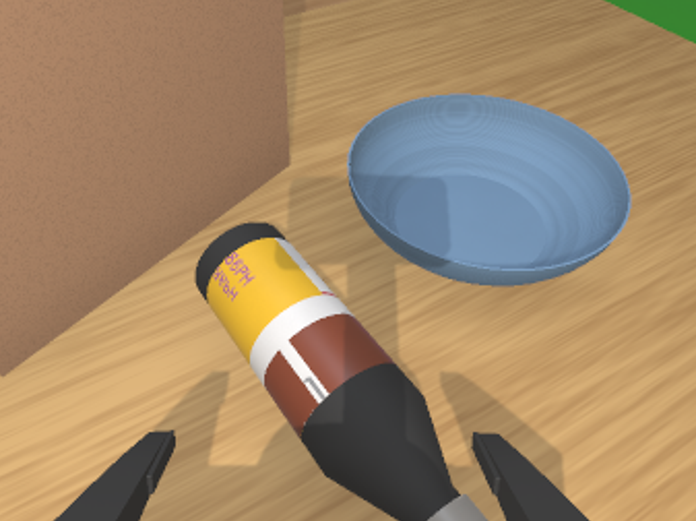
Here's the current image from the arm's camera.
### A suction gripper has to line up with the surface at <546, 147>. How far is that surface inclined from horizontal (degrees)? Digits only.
56

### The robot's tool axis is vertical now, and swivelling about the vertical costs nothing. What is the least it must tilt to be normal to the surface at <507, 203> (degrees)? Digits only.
0

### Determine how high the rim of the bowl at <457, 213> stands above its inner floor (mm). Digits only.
44

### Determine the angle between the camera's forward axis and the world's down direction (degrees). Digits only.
43

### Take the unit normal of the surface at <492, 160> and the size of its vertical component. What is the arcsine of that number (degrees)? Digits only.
50

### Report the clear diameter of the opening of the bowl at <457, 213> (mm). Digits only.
167

